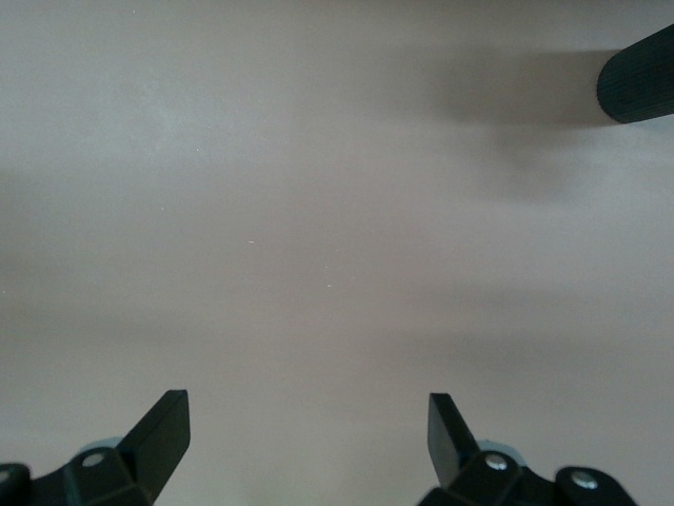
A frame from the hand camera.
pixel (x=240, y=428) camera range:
62.6 cm
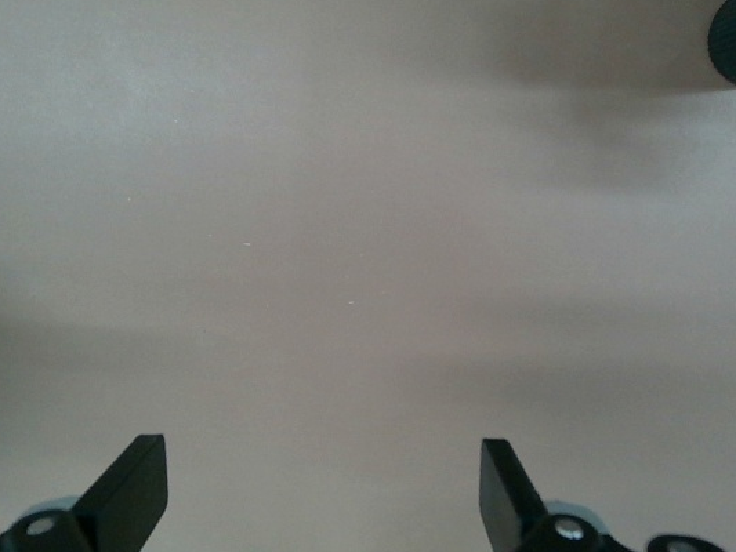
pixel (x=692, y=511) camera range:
63.3 cm
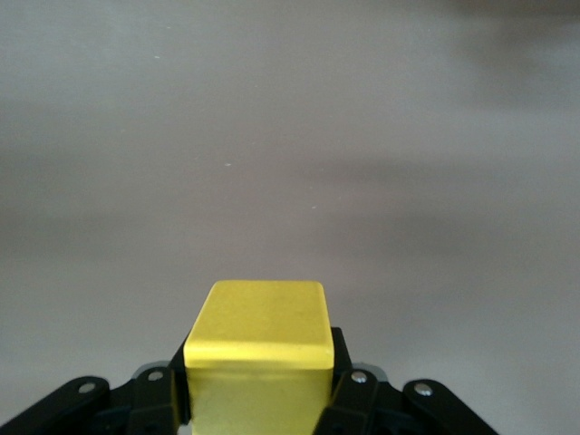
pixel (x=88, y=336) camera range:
52.0 cm
